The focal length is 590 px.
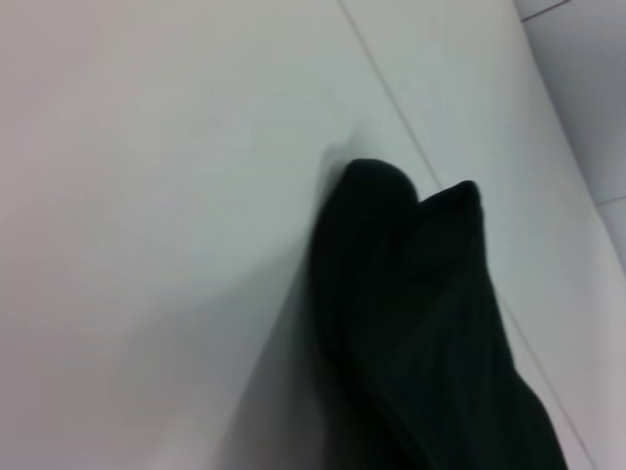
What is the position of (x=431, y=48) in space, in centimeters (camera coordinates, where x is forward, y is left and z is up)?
(49.9, -10.4, 15.8)

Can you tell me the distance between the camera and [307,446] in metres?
0.234

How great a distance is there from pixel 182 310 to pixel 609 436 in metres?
0.636

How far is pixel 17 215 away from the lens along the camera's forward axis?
0.526 ft

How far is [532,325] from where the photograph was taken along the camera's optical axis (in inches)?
21.25

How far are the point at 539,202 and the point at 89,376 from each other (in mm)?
623

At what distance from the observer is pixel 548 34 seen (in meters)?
0.878

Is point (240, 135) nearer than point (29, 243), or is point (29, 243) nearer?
point (29, 243)

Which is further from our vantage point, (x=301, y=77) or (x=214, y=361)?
(x=301, y=77)

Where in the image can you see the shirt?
(411, 294)

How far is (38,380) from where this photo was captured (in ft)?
0.502

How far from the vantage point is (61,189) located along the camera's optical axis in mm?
174

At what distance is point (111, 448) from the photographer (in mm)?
165

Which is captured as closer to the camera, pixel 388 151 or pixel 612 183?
pixel 388 151

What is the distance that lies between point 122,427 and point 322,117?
200 millimetres

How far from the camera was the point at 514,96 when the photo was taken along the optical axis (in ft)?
2.370

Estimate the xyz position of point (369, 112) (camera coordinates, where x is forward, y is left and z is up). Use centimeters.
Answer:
(37.1, -3.9, 7.9)

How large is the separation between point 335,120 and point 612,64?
728mm
